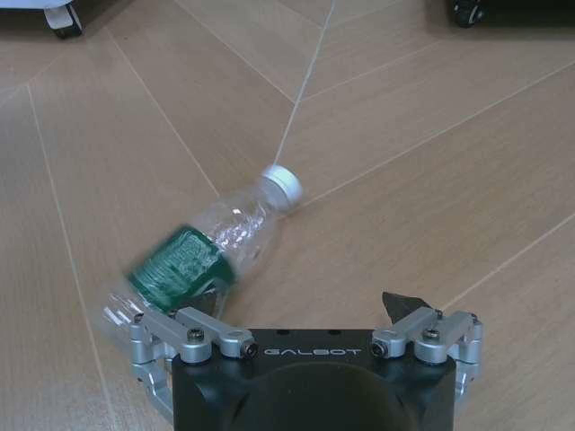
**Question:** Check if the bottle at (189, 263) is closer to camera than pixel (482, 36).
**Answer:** Yes.

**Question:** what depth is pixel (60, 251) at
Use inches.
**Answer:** Approximately 12.5 in.

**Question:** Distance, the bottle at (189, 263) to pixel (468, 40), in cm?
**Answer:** Looks like 49.8 cm.

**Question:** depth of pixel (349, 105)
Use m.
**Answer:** Around 0.417 m.

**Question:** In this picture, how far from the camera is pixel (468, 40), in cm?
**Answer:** It's about 48.6 cm away.

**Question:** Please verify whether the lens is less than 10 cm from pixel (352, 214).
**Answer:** No.

